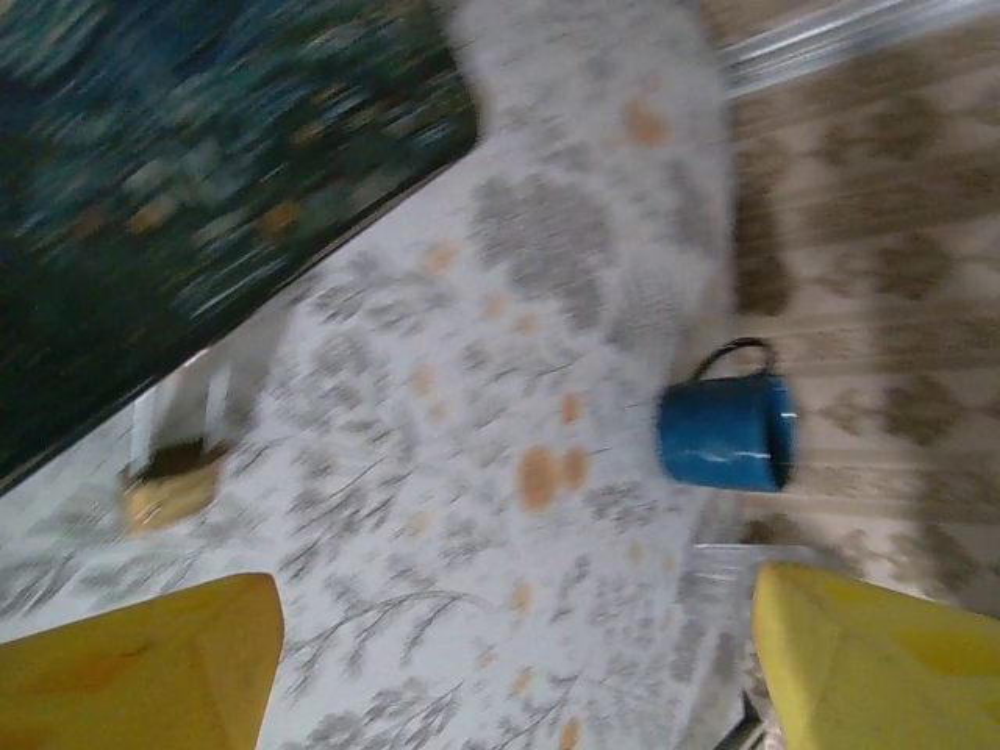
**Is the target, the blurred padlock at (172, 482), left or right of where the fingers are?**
Left.

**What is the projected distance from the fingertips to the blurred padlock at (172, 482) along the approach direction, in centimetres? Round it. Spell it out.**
Eight centimetres.

